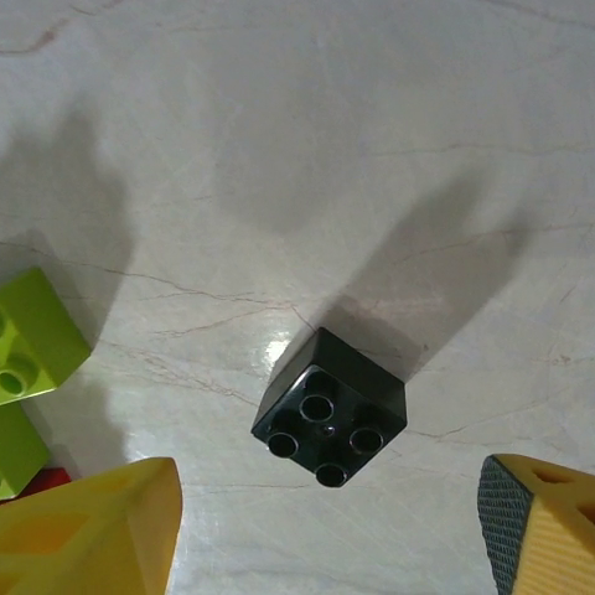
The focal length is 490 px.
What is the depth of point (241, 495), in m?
0.173
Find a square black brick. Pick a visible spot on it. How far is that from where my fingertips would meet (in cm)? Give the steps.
Where the fingertips would meet: pixel (330, 482), depth: about 9.3 cm
Square black brick: pixel (332, 408), depth: about 12.3 cm
Forward = object depth - fingertip depth = 12.3 - 9.3 = 3.0 cm
Right of the fingertips: about 0.1 cm
Down from the fingertips: about -0.7 cm
Total distance = sqrt(forward^2 + right^2 + down^2) = sqrt(3.0^2 + 0.1^2 + (-0.7)^2) = 3.1 cm
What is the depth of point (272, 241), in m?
0.131
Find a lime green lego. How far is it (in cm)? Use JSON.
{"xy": [10, 343], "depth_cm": 13.1}
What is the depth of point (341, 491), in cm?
16.8
